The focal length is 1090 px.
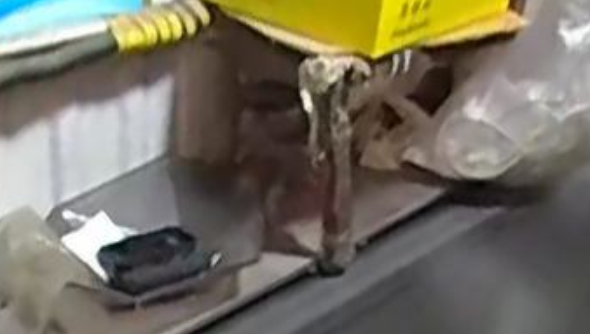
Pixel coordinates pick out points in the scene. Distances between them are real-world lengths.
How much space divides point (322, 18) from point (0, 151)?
14.43 inches

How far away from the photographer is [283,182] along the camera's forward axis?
134.1cm

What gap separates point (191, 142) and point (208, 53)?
11.1cm

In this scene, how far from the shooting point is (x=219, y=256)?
3.887 ft

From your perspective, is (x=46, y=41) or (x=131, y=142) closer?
(x=46, y=41)

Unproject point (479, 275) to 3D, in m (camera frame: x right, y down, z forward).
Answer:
(0.231, 0.136, 1.368)

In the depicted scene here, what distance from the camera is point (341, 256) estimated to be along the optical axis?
1282mm

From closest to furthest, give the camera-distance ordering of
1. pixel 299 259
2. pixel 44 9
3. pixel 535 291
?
pixel 44 9 → pixel 299 259 → pixel 535 291

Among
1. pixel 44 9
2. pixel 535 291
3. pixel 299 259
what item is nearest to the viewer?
pixel 44 9

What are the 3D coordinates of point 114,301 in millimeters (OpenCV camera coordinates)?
(-185, 137, 1125)

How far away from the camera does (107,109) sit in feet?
4.024

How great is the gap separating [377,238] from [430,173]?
110 millimetres

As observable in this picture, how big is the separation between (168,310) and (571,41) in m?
0.563

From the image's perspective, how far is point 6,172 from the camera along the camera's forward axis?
1166 mm

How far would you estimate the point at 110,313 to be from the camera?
1.124 metres

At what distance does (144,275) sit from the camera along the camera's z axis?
1164 mm

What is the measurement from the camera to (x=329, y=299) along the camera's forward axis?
1286 mm

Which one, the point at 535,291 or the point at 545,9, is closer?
the point at 545,9

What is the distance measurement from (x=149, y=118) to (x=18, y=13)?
0.263 meters

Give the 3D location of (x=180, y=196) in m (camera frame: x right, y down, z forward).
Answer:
(-0.138, 0.036, 1.322)

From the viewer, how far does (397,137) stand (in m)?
1.393

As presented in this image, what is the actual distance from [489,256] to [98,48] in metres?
0.557

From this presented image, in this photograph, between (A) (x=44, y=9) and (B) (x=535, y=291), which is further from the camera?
(B) (x=535, y=291)
